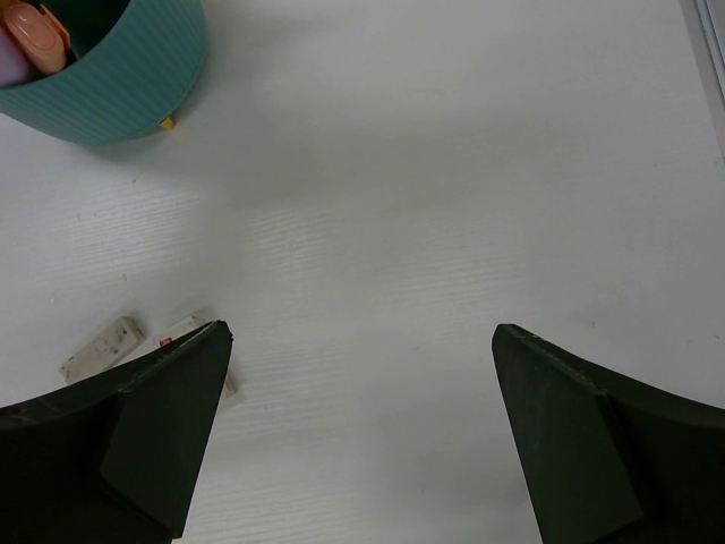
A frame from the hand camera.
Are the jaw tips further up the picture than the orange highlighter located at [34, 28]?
no
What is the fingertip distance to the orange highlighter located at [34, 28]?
19.5 cm
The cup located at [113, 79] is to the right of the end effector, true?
no
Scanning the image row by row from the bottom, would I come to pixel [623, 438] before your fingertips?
yes
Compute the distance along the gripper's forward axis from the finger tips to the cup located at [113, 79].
14.9 cm
